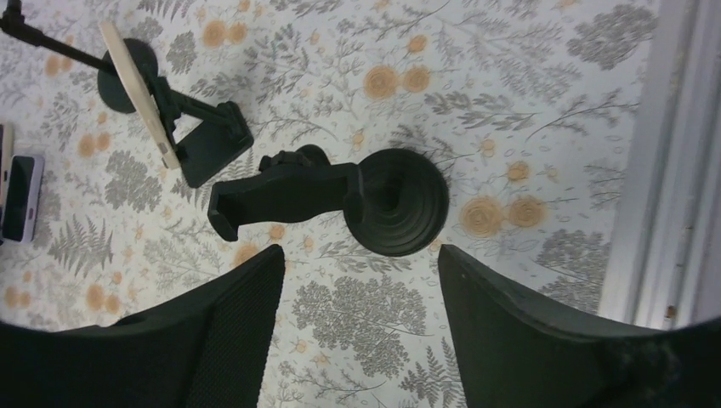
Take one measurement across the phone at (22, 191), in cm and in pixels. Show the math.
Actual size ≈ 14.6 cm
Endpoints: (15, 240), (28, 155)
Size in pixels = √((28 − 15)² + (240 − 155)²) = 86 px
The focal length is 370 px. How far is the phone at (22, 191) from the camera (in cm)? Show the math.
Distance from the camera = focal length × actual size ÷ size in pixels = 370 × 14.6 ÷ 86 = 62.8 cm
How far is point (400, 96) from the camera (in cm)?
39.6
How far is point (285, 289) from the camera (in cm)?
43.2
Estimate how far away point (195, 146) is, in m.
0.487
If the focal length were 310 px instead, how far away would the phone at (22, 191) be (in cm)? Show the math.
Distance from the camera = focal length × actual size ÷ size in pixels = 310 × 14.6 ÷ 86 = 52.6 cm
